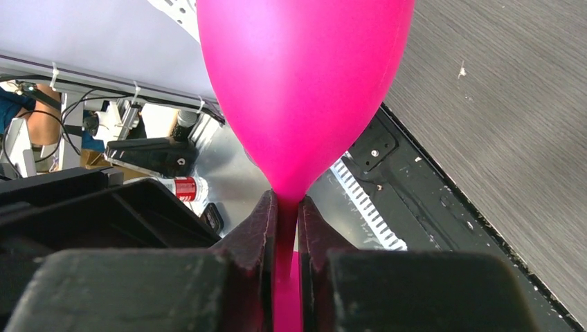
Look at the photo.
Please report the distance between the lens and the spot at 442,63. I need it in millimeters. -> 402 mm
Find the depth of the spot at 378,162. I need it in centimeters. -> 45.3 cm
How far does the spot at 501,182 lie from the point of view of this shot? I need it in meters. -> 0.353 m
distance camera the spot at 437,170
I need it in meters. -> 0.406 m
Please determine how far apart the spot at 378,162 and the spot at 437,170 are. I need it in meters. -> 0.083 m
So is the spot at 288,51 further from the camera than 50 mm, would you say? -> Yes
